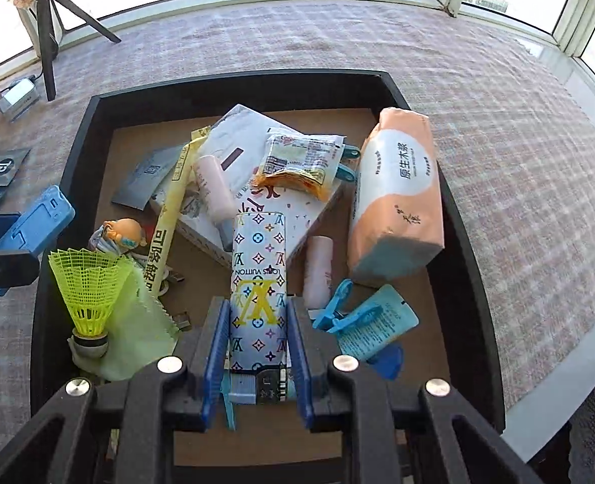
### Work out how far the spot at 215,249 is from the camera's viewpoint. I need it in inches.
About 8.2in.

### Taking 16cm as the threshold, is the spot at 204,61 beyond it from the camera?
Yes

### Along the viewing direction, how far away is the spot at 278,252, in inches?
It's 5.1in away.

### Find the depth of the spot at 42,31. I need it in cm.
24.4cm from the camera.

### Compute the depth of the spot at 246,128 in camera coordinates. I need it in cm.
The depth is 24.7cm.

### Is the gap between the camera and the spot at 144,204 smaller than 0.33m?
Yes

